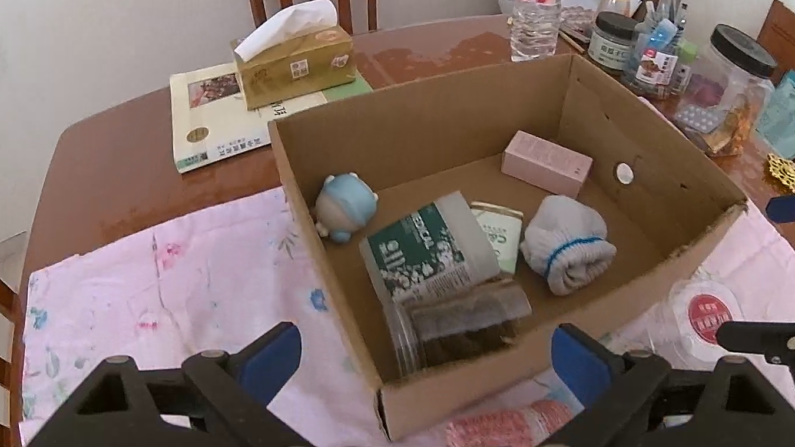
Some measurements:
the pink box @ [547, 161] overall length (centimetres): 8
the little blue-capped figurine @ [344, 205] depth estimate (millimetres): 330
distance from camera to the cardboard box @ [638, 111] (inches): 13
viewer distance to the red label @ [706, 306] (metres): 0.28
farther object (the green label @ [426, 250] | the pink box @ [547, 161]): pink box
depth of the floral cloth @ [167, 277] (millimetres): 318
